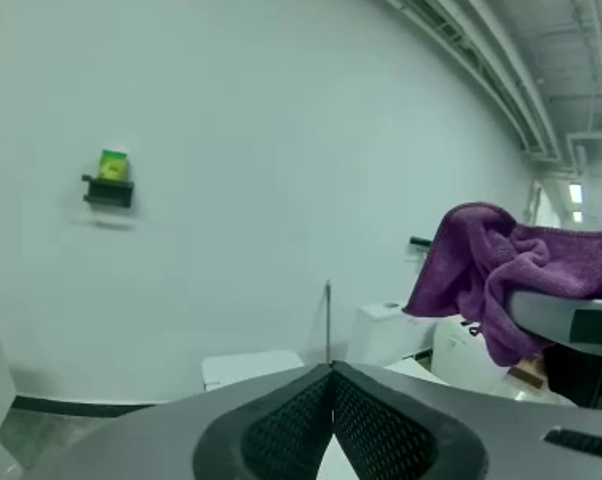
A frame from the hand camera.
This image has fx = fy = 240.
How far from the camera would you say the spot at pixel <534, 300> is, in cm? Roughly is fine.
10 centimeters
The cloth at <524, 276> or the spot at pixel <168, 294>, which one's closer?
the cloth at <524, 276>
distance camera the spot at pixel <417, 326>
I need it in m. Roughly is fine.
1.82 meters
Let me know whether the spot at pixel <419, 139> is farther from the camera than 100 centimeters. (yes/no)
yes
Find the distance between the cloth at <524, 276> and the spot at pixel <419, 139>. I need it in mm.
1700 millimeters
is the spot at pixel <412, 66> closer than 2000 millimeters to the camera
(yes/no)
yes
